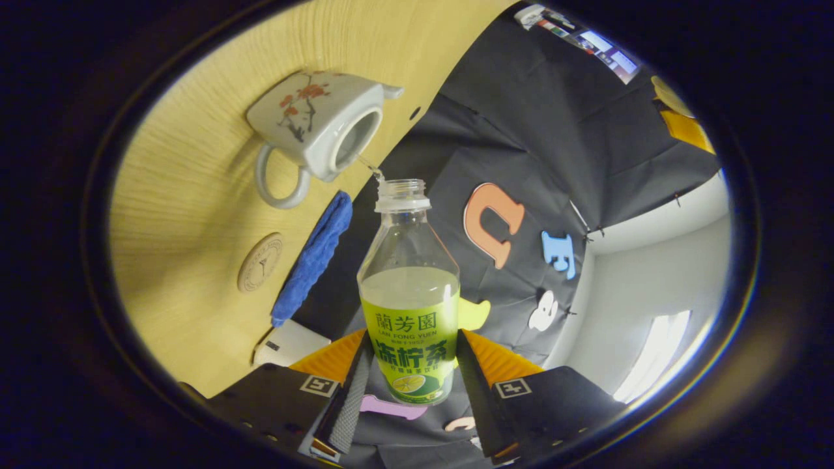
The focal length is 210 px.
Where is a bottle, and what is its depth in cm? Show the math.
Pixel: (409, 272)
Edge pixels: (359, 291), (459, 291)
Size in pixels = 459 - 359 = 100 px
Physical size ≈ 5.4 cm
Depth = focal length · physical size / size in pixels = 210 · 5.4 / 100 = 11.3 cm
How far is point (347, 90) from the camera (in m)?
0.066
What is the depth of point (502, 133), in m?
0.880
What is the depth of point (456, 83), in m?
0.677
